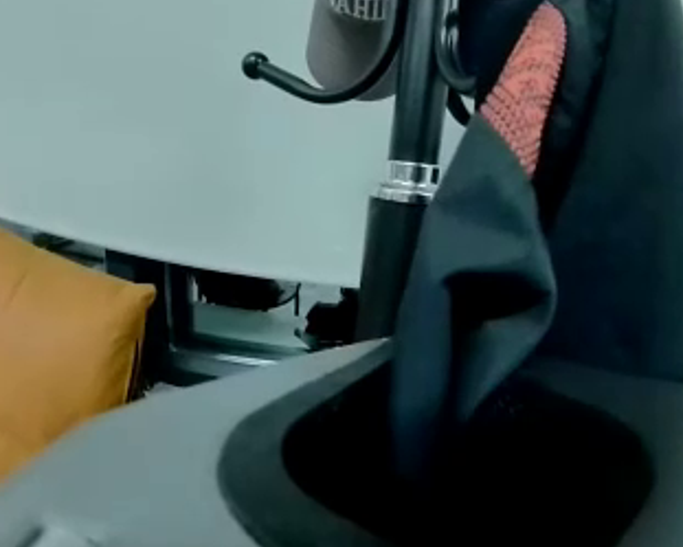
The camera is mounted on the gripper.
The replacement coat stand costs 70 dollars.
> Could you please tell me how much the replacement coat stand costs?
70 dollars
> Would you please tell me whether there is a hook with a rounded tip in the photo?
Yes, there is.
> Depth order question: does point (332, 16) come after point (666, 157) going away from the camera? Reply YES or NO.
YES
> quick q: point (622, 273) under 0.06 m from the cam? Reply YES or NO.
NO
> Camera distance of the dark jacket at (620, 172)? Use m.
about 0.073 m
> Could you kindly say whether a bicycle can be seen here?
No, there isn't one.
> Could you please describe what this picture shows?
A dark garment with a pinkish-red textured patch hangs by a black coat stand with curved hooks, with a grey surface with a dark opening in front and an orange-tan cushion-like object to the left.
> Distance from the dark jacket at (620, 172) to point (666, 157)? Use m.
about 0.015 m
